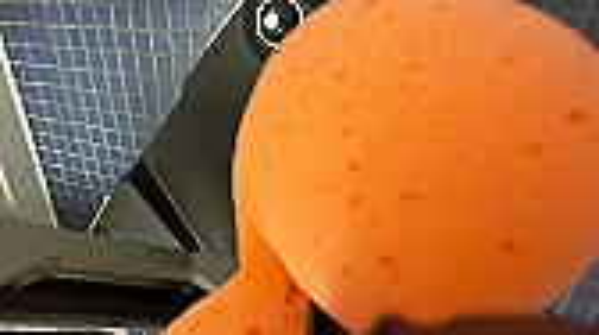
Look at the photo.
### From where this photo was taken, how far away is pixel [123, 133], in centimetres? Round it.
85

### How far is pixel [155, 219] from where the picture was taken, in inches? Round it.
20

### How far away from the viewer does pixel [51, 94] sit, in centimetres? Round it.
89

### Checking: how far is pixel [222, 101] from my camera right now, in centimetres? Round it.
40

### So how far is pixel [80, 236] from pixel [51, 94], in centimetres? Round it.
81

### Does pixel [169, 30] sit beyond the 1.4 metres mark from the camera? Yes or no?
No

